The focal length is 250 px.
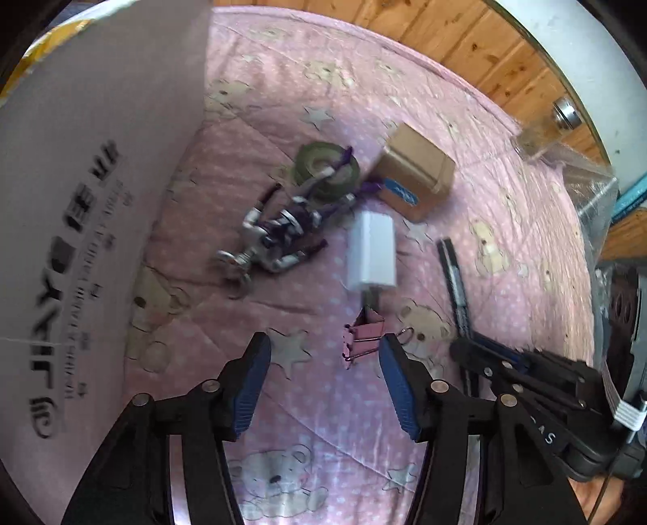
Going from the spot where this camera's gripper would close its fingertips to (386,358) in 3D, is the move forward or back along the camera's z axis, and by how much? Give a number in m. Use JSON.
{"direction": "back", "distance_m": 0.026}

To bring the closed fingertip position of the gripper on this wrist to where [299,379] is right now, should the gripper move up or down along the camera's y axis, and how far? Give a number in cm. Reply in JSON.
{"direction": "down", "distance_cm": 2.3}

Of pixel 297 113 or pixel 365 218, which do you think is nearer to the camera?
pixel 365 218

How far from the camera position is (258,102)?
6.75 inches

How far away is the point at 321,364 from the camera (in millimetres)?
133

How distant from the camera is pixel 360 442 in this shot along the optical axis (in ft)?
0.414

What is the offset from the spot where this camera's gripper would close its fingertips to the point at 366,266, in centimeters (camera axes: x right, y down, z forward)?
(2.4, -3.9, 0.3)

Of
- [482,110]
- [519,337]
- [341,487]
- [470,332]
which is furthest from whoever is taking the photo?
[482,110]

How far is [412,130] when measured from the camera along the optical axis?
149 mm

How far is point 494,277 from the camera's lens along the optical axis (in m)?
0.198

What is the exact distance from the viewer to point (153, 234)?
0.400ft

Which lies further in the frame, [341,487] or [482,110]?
[482,110]

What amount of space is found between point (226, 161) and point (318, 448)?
7.53 inches

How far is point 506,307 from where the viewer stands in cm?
19.4

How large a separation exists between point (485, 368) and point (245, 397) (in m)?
0.140

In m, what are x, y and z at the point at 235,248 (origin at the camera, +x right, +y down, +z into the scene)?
(-0.050, -0.014, 0.136)

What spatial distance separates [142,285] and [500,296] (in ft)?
0.936

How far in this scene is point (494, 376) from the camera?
0.373 feet

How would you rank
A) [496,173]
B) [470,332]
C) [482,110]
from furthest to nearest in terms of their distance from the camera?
[482,110] → [496,173] → [470,332]

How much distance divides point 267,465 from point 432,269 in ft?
0.569

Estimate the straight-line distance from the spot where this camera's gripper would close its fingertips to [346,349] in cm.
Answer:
1.7

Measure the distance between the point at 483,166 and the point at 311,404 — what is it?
1.079ft

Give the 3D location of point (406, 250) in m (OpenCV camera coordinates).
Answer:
(0.059, -0.017, 0.172)

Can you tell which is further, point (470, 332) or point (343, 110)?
point (343, 110)

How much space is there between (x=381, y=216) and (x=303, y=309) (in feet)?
0.230

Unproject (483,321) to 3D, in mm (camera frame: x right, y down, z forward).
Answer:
(138, 41, 180)

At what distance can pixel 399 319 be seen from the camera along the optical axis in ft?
0.509
